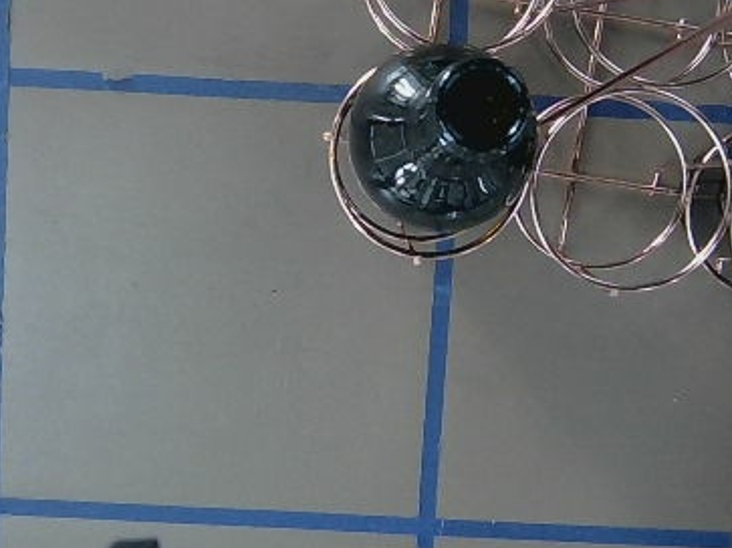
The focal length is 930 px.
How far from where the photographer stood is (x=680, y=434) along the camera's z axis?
52.5cm

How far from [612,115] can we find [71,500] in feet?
1.201

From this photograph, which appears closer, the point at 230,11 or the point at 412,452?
the point at 230,11

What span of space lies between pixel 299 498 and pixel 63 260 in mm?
185

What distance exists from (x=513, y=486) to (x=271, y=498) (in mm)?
135

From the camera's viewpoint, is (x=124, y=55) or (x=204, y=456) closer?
(x=124, y=55)

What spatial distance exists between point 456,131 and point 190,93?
0.919 ft

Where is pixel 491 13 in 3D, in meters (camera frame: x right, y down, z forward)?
(0.067, -0.140, 0.489)

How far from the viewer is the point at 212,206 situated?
0.505 metres

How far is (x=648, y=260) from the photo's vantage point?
0.507 m

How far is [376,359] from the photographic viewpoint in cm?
51.9

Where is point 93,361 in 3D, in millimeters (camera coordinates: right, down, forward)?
(-150, 48, 520)

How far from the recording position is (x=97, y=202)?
505 millimetres

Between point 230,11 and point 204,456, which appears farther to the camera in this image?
point 204,456

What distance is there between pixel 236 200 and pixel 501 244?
0.146 metres

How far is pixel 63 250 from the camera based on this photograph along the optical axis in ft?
1.672

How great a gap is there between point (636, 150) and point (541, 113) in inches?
2.16

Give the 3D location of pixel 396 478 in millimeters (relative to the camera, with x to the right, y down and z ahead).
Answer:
(17, 114, 530)

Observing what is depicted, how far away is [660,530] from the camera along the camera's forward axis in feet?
1.754

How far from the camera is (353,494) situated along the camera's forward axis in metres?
0.532

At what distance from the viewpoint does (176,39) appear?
490mm
